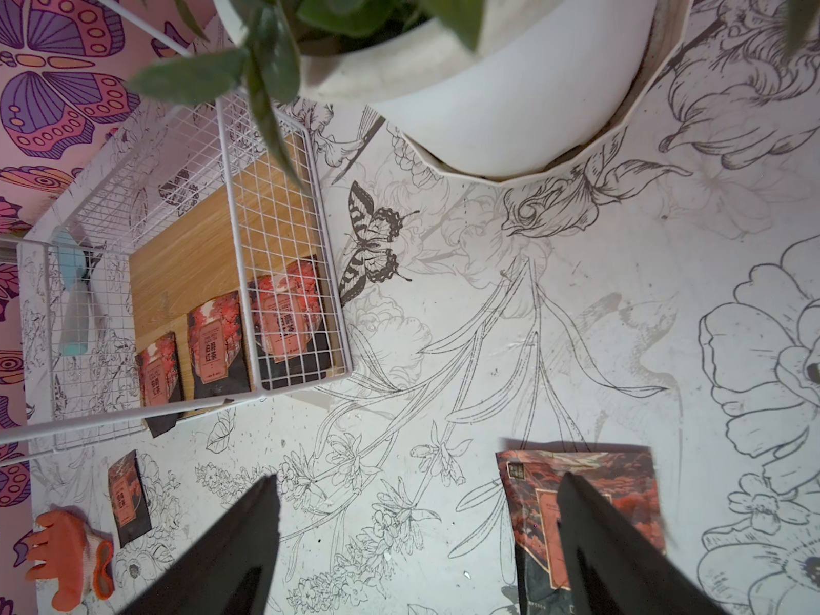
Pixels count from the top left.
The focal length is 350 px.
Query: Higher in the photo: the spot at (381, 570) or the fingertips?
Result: the fingertips
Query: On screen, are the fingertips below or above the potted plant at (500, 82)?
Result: below
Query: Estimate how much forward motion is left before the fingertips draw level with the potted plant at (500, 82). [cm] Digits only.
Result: 6.5
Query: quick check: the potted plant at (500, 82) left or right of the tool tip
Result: right
